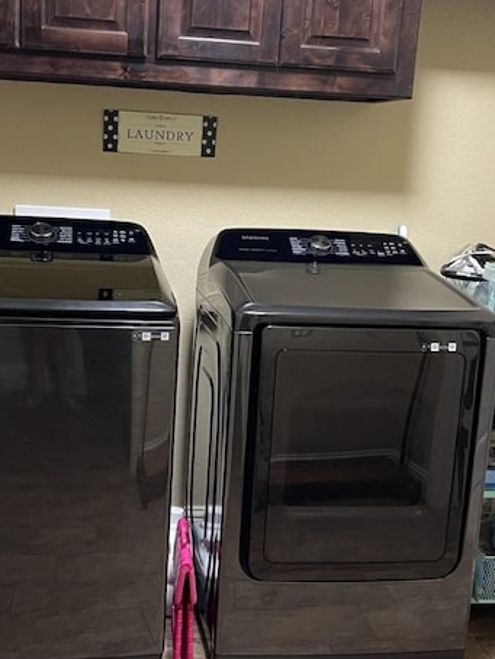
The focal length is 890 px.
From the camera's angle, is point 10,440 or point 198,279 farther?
point 198,279

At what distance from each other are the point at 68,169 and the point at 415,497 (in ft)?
4.50

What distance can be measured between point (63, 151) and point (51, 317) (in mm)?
843

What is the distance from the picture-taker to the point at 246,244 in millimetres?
2610

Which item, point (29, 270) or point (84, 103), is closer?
point (29, 270)

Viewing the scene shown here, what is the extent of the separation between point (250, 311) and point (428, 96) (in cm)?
115

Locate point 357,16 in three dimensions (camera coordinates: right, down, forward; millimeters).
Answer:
(293, -834, 2396)

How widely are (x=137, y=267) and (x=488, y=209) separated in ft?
4.02

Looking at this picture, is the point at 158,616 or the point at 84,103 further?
the point at 84,103

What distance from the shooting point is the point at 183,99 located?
2.67 metres

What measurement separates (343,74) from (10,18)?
89 cm

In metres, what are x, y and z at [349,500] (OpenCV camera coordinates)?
(0.25, 0.41, 2.18)

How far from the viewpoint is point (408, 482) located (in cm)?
221

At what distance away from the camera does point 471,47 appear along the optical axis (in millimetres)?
2781

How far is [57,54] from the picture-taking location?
2291 mm

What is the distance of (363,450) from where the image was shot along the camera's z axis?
2.17 m

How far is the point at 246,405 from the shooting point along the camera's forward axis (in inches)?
82.6

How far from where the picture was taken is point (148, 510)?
209cm

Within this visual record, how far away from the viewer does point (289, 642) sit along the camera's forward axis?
7.28 feet

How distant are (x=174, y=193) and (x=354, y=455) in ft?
3.36

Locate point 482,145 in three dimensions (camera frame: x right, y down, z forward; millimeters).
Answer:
(739, -579, 2848)
